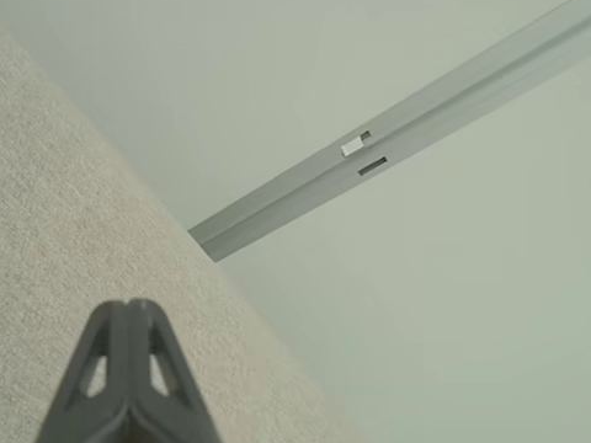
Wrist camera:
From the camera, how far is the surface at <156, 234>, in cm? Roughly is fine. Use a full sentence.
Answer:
The estimated depth of the surface at <156, 234> from the camera is 40cm.
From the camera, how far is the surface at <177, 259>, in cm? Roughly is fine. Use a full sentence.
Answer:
The estimated depth of the surface at <177, 259> from the camera is 41cm.
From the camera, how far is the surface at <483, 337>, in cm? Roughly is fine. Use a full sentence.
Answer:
The estimated depth of the surface at <483, 337> from the camera is 99cm.
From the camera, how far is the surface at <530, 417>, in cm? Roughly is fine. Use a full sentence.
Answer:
The estimated depth of the surface at <530, 417> from the camera is 110cm.
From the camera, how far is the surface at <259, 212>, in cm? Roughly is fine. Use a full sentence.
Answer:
The estimated depth of the surface at <259, 212> from the camera is 83cm.
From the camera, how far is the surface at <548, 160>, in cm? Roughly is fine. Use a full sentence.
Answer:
The estimated depth of the surface at <548, 160> from the camera is 85cm.
